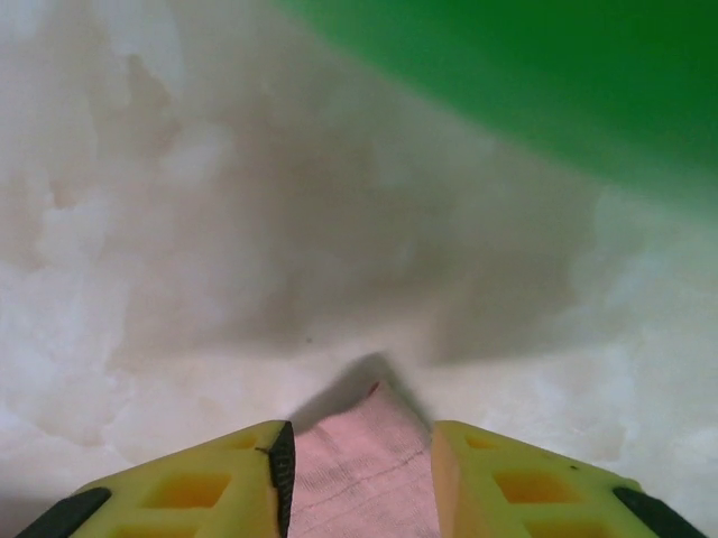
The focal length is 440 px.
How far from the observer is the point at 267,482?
73 millimetres

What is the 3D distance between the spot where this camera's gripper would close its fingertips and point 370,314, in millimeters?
29

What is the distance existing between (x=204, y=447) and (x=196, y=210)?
0.056 metres

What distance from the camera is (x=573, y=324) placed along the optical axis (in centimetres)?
10.6

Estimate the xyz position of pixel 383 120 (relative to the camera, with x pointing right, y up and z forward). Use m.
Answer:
(0.005, 0.035, 0.100)

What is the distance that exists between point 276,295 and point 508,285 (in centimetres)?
5.6

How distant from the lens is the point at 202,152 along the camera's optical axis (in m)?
0.103

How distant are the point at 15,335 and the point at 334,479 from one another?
9.2 cm

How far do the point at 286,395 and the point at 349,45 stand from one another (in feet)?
0.279

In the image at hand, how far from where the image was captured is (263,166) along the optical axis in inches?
4.06

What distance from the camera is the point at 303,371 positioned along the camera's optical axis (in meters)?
0.112

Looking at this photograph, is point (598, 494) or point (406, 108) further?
point (406, 108)

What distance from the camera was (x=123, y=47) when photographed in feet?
0.329

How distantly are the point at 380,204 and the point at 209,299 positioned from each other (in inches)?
1.91

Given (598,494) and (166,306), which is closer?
(598,494)

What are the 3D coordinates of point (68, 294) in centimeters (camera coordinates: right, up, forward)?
(-7.4, -0.5, 11.1)

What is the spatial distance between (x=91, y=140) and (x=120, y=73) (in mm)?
17

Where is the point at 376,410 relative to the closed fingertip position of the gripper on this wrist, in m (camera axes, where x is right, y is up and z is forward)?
(0.004, 0.000, 0.019)

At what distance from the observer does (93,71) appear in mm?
101

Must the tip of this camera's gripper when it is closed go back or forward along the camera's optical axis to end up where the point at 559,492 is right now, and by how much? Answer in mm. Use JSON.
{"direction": "back", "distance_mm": 26}

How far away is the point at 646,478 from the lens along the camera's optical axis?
11.3cm

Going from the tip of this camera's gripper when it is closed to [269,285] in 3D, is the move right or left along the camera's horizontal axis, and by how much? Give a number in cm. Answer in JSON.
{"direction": "left", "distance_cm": 2.2}

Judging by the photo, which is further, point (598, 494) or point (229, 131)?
point (229, 131)

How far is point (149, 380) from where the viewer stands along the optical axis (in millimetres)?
114

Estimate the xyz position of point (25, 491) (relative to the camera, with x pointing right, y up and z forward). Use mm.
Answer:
(-93, -61, 122)
